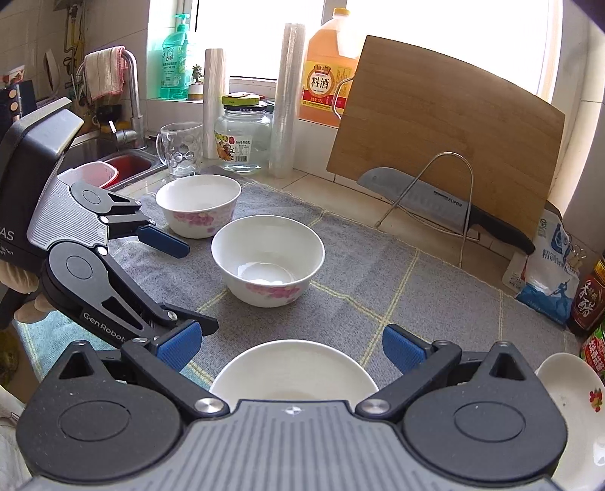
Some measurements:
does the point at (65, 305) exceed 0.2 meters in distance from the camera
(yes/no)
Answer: no
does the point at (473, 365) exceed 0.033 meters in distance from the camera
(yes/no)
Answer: yes
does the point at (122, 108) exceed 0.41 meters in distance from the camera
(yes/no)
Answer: yes
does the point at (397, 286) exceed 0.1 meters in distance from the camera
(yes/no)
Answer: yes
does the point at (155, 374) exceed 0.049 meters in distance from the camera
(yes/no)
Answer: yes
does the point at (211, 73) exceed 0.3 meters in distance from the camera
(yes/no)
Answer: yes
